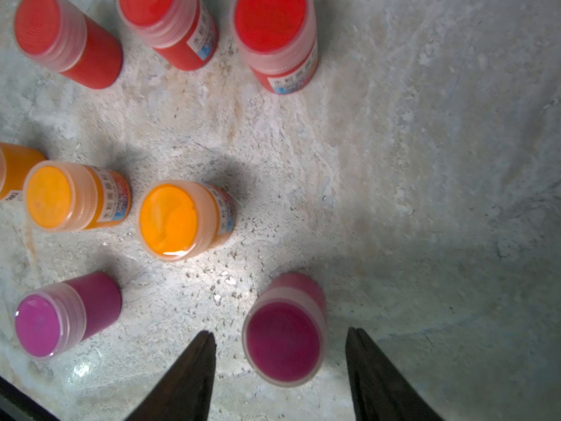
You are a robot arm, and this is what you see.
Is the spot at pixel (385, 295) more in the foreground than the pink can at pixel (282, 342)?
no
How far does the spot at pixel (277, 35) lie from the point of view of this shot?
approximately 8.6 cm
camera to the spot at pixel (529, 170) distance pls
approximately 10.0 cm
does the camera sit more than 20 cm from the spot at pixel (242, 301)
no
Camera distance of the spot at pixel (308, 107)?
approximately 11.7 cm
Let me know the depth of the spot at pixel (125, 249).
approximately 14.0 cm
